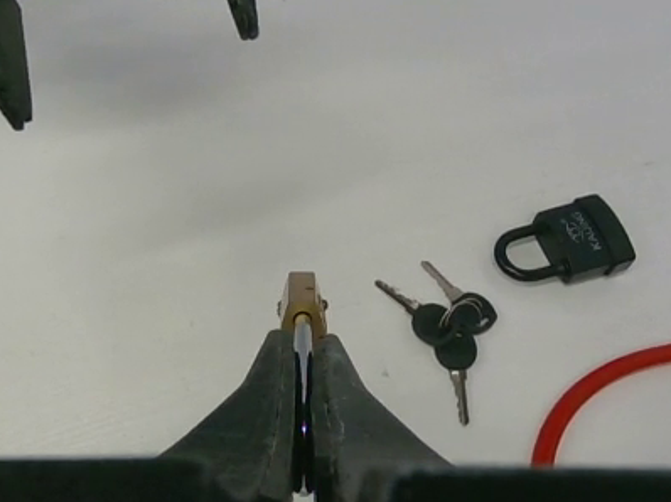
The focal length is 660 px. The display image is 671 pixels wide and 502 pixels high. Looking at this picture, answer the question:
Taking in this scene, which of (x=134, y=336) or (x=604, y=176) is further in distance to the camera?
(x=604, y=176)

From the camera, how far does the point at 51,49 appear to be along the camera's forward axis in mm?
530

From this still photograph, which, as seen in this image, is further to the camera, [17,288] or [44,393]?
[17,288]

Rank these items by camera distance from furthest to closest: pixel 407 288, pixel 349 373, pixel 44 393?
pixel 407 288 > pixel 44 393 > pixel 349 373

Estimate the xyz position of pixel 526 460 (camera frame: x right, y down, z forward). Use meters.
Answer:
(0.112, 0.123, 0.387)

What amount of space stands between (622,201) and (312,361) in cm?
44.4

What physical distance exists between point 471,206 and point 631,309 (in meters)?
0.129

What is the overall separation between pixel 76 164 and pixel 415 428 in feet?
0.979

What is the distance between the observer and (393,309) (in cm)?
43.2

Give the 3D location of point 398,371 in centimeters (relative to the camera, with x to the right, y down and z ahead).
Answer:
(3.9, 7.5, 40.8)

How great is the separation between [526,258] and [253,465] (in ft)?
1.360

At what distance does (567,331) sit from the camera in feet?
1.435

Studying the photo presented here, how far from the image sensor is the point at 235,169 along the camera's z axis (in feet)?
1.579

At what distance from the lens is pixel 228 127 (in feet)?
1.648

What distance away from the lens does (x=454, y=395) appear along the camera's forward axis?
40.4 cm

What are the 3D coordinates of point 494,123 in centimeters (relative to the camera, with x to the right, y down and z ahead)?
(12.7, -10.1, 53.4)

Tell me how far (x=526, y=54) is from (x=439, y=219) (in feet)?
0.677

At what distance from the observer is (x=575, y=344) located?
43.3 cm

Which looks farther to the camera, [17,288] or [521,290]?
[521,290]

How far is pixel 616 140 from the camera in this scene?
0.538 metres

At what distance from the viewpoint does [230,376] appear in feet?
1.296

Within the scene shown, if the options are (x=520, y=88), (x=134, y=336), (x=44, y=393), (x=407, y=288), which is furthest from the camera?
(x=520, y=88)

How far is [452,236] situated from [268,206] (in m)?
0.131
